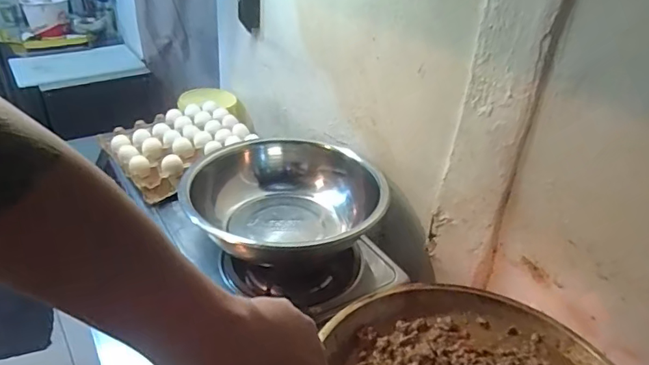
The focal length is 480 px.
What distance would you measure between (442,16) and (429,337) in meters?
0.450

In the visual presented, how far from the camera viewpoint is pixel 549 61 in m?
0.566

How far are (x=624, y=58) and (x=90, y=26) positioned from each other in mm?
2046

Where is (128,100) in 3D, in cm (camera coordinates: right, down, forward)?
(-72.5, -30.2, 178.0)

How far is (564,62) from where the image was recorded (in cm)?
54.9

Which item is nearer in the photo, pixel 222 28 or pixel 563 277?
pixel 563 277

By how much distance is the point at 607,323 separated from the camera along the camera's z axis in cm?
60.7

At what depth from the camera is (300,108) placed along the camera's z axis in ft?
3.747

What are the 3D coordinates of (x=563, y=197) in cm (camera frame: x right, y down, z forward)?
(30.0, 1.9, 60.4)

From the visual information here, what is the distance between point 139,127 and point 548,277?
859 millimetres

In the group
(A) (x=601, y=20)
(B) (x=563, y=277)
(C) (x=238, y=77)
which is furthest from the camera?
(C) (x=238, y=77)

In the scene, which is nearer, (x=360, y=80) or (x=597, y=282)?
(x=597, y=282)

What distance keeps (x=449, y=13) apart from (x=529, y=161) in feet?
0.795

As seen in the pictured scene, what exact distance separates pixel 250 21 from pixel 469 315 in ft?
2.777

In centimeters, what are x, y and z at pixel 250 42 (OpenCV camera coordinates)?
(-18.8, -35.4, 121.5)

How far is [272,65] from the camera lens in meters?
1.169

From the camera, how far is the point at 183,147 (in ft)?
3.295

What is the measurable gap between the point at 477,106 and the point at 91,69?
1.821 m

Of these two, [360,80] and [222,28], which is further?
[222,28]

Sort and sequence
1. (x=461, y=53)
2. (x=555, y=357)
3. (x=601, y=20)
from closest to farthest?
(x=601, y=20) → (x=555, y=357) → (x=461, y=53)

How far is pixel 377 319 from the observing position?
23.97 inches

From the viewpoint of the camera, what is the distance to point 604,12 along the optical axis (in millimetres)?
506

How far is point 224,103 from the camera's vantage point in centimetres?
128.2
